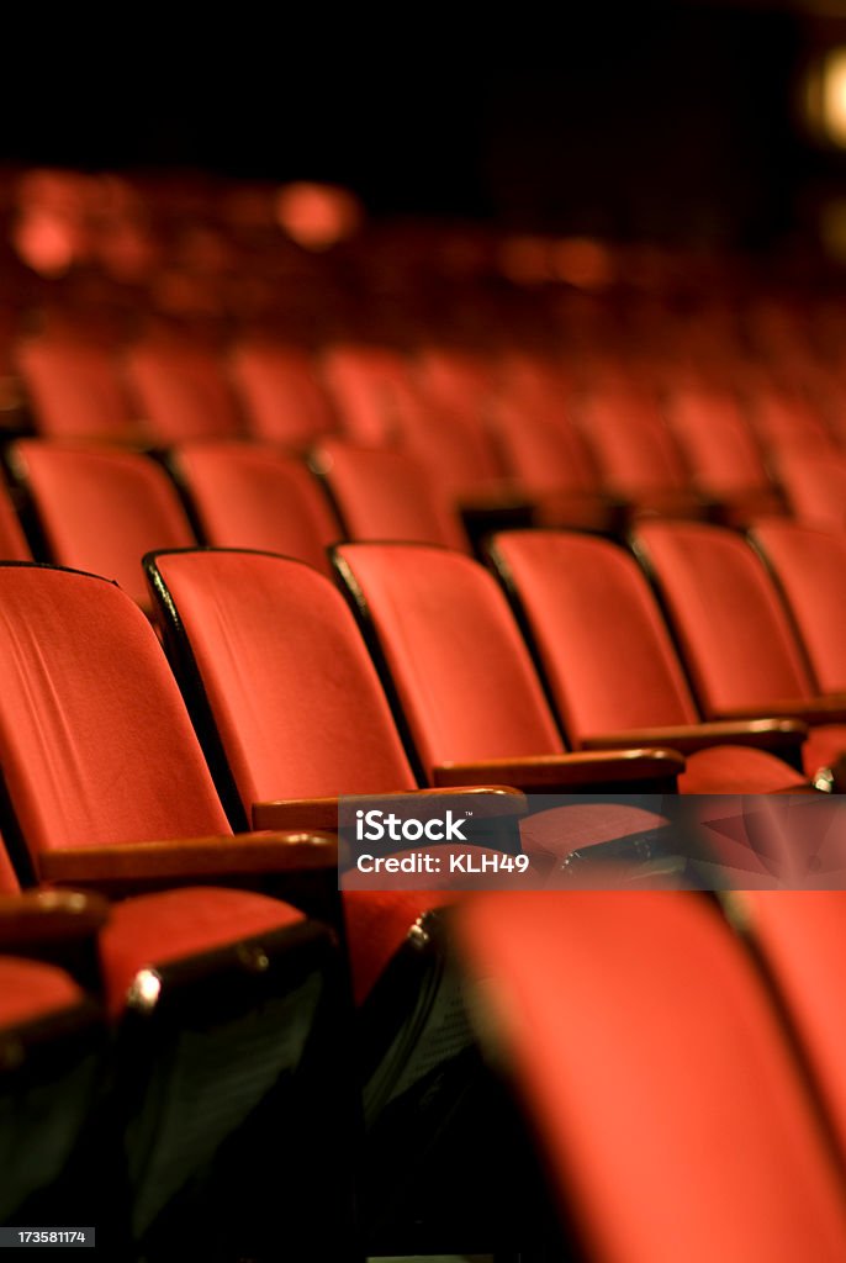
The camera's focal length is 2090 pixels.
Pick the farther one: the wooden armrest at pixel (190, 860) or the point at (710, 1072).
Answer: The wooden armrest at pixel (190, 860)
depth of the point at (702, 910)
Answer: 2.28 m
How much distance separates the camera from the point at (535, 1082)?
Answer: 2.09 m
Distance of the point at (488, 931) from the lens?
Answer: 2.11 m
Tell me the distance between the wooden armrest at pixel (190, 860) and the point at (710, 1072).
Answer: 0.94 m
